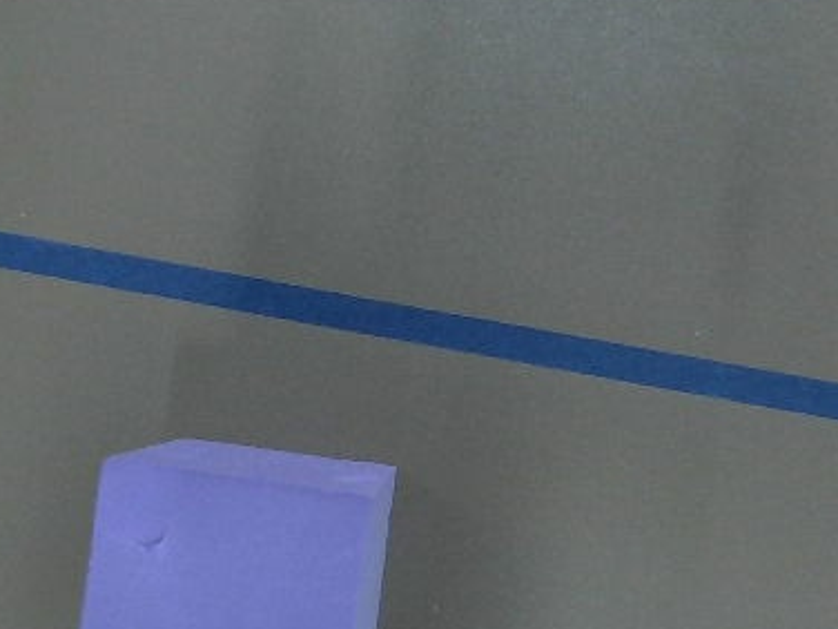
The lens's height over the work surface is 28.6 centimetres.
